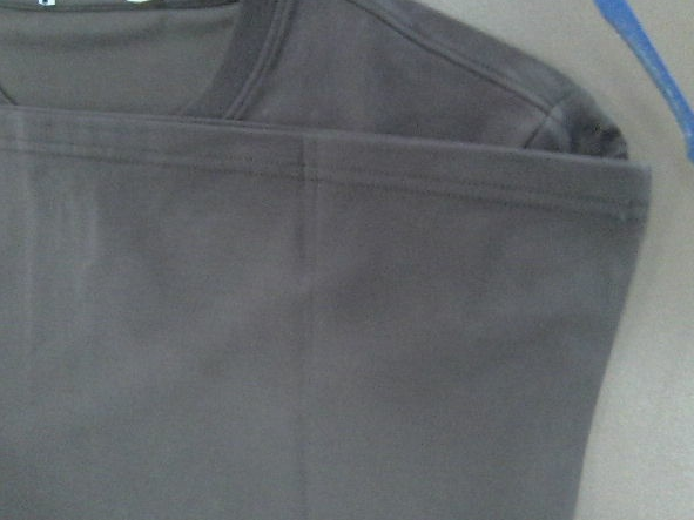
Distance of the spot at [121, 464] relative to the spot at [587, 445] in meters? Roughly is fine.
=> About 0.24 meters
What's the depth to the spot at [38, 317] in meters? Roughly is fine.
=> About 0.31 meters
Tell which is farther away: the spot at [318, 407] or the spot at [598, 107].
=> The spot at [318, 407]
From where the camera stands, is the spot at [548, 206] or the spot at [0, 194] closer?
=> The spot at [548, 206]
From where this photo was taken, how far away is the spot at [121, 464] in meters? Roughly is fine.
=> About 0.30 meters
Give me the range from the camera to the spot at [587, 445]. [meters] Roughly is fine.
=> About 0.24 meters
